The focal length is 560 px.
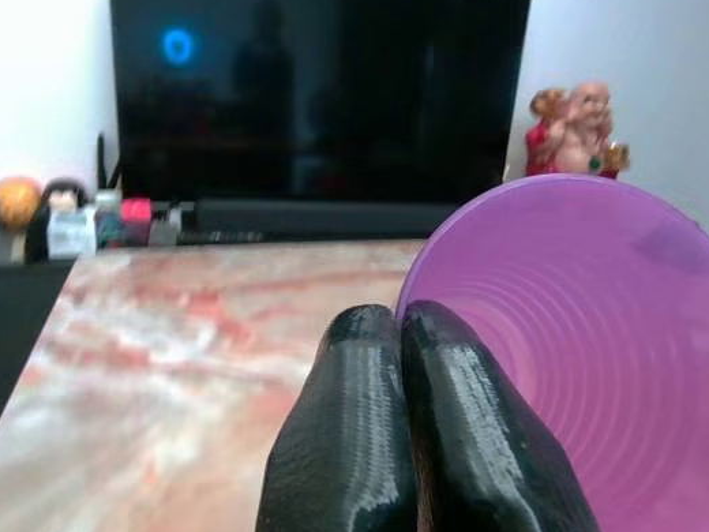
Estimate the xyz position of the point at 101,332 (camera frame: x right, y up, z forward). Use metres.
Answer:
(-0.207, -0.054, 0.446)

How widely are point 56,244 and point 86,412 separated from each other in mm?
855

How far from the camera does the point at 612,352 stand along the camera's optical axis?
0.446 feet

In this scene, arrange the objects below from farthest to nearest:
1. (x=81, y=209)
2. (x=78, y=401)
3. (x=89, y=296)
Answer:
(x=81, y=209)
(x=89, y=296)
(x=78, y=401)

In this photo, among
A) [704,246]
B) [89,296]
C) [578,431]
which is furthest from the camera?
[89,296]

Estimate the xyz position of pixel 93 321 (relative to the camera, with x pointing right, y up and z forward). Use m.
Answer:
(-0.223, -0.047, 0.466)

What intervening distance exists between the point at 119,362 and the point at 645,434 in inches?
14.46

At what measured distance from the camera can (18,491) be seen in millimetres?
268

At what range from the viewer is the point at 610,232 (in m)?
0.121

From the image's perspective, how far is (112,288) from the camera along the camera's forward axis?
1.784 ft

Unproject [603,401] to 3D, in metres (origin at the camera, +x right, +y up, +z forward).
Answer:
(0.062, -0.034, 0.136)

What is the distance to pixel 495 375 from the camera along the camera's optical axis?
0.231ft

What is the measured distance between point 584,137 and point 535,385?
5.182 ft

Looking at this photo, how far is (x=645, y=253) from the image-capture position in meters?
0.120

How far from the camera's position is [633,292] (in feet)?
0.420

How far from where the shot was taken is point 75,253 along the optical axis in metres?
1.091

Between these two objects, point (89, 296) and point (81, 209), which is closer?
point (89, 296)

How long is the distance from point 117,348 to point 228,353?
85 mm

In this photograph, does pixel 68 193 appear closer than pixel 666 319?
No

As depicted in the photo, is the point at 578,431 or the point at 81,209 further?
the point at 81,209

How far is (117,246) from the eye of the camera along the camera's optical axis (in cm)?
114.0

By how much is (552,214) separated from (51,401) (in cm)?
34.1

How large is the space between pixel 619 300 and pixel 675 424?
0.098ft
